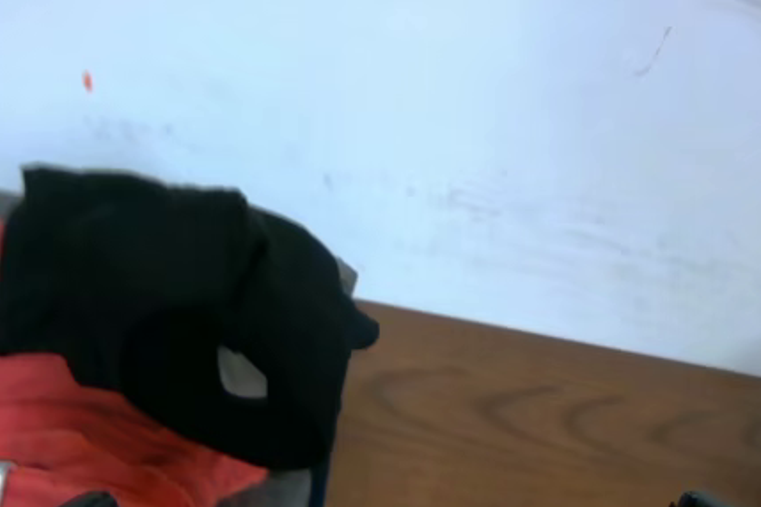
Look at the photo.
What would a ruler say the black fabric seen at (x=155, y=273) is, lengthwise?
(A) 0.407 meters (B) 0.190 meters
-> B
